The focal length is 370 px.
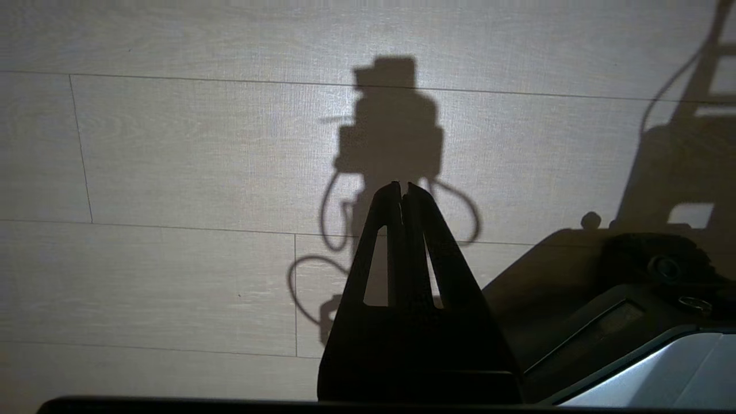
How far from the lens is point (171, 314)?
555 millimetres

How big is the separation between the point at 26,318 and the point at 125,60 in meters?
0.428

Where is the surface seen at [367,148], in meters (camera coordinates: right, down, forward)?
(-0.002, -0.080, 0.483)

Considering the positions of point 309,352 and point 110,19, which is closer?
point 110,19

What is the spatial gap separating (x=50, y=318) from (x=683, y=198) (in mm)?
922

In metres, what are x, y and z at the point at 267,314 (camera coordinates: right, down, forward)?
(-0.148, 0.152, 0.549)

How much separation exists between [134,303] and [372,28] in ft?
1.680

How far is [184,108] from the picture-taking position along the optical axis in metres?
0.476

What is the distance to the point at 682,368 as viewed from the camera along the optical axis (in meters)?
0.276

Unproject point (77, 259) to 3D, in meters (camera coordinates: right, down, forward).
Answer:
(-0.421, 0.071, 0.538)

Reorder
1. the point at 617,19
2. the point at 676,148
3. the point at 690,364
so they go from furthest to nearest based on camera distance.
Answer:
the point at 676,148
the point at 617,19
the point at 690,364

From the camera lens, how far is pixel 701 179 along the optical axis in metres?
0.482

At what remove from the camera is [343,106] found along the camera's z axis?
470mm

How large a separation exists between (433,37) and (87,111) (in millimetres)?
450

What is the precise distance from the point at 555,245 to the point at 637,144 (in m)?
0.162

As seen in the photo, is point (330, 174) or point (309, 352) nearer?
point (330, 174)

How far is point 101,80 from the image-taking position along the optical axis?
18.52 inches

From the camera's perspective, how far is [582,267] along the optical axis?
518 millimetres

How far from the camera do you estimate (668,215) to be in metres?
0.496

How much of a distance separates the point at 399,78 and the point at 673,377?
390 millimetres

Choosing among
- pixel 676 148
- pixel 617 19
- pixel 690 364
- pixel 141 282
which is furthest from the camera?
pixel 141 282

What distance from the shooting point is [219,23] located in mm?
449

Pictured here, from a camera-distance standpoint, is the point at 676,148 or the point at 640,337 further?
the point at 676,148
